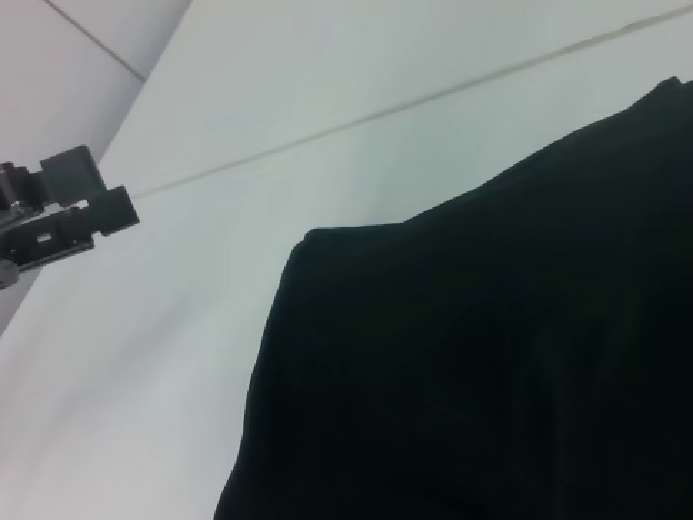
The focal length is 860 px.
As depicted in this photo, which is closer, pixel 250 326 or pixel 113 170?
pixel 250 326

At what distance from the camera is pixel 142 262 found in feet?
2.079

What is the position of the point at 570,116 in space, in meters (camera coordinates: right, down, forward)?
(0.098, -0.063, 0.375)

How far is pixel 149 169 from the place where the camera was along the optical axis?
735 mm

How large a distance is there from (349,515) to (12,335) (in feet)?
1.689

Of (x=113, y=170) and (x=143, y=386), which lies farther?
(x=113, y=170)

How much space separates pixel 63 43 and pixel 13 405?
1.256 ft

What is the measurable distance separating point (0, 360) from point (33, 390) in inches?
4.17

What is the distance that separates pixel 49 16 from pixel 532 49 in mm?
584

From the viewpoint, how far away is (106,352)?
0.587 meters

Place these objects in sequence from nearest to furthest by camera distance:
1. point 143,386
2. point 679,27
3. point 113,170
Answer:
point 679,27, point 143,386, point 113,170

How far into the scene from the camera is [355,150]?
49.8 centimetres

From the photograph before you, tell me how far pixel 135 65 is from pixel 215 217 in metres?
0.392

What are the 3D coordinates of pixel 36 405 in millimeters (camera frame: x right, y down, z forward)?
(-215, 101, 620)

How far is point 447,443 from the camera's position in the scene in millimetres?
294

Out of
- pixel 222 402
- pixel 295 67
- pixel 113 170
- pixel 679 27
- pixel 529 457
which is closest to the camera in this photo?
pixel 529 457

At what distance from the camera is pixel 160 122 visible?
786 millimetres

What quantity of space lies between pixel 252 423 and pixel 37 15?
0.631 metres

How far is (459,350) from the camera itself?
0.990 feet

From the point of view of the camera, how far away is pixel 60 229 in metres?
0.426

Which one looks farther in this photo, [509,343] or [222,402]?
[222,402]

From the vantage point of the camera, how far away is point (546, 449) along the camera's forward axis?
26.5cm

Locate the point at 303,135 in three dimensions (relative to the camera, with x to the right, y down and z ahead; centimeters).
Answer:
(-2.7, -8.0, 55.8)
